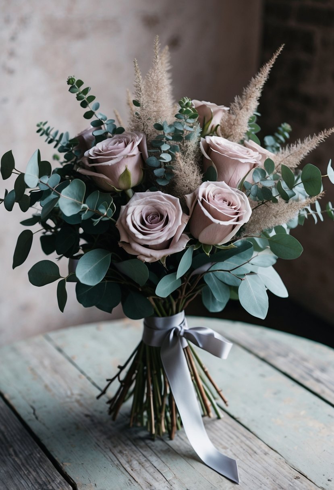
Please determine how far apart the bundled stem at (x=159, y=391) and the mauve rose at (x=152, y=226) are. Report lengths in meters. Tell me briefly. I'd say 0.254 meters.
Say the depth of the dried pampas plume at (x=153, y=94). Report lengths in meters. Tell me briefly. About 0.860 meters from the camera.
The bundled stem or the mauve rose at (x=152, y=226), which one's closer? Tell me briefly. That would be the mauve rose.
Report the depth value at the beige dried flower spike at (x=245, y=104). Report lengths in meters. Tell me briefly. 0.872 meters, roughly.
Out of the spot at pixel (x=254, y=378) and the green foliage at (x=170, y=136), which one is the farther away? Tell me briefly. The spot at pixel (x=254, y=378).
